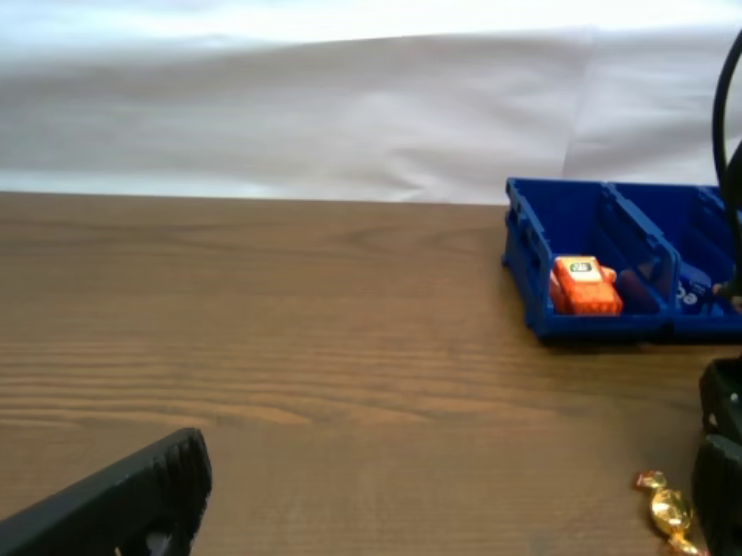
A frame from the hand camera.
I'm trying to aim at the gold wrapper at [670, 507] — tell me the sideways and up/down shift.
A) 11.6 centimeters left, 15.6 centimeters up B) 11.6 centimeters right, 15.6 centimeters up C) 11.6 centimeters right, 15.6 centimeters down D) 11.6 centimeters left, 15.6 centimeters down
C
Is the blue three-compartment tray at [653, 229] found on the right side of the jaws from the camera's view?
A) Yes B) No
A
Tell me how far into the scene the blue three-compartment tray sits, measured from the camera.
A) 40.0 centimeters B) 71.5 centimeters
A
8 centimeters forward along the gripper axis — would that still leave it short of the gold wrapper at [670, 507]?
A) No B) Yes
B
